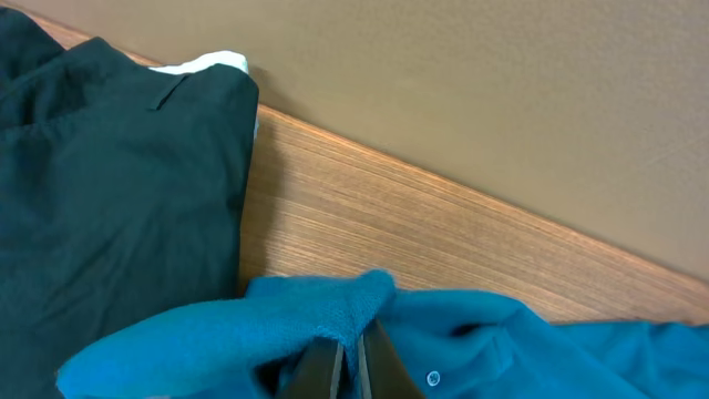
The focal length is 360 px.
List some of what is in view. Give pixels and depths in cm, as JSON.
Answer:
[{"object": "blue shirt", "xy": [334, 316], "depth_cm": 8.5}, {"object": "brown wall", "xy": [499, 89], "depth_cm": 31.4}]

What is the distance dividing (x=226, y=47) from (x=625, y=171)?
0.415 metres

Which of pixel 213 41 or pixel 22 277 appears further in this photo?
pixel 213 41

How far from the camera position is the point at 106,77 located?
31.7 cm

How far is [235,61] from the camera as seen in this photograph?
31.1 centimetres

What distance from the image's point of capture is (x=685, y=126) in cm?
29.7

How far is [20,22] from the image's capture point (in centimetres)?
29.9

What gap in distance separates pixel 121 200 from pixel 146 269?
0.057 m

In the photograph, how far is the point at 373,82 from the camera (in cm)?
34.6

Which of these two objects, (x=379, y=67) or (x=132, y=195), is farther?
(x=379, y=67)

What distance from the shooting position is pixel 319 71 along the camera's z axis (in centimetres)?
35.2

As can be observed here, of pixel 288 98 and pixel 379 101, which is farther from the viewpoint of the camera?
pixel 288 98

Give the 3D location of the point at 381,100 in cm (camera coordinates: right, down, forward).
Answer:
(2.6, -10.1, 36.1)

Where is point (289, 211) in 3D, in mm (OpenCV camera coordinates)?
(-64, 10, 350)

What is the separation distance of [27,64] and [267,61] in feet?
0.637

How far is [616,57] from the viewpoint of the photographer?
0.266 m

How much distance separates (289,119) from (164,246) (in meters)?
0.222

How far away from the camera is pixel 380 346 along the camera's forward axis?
72 millimetres
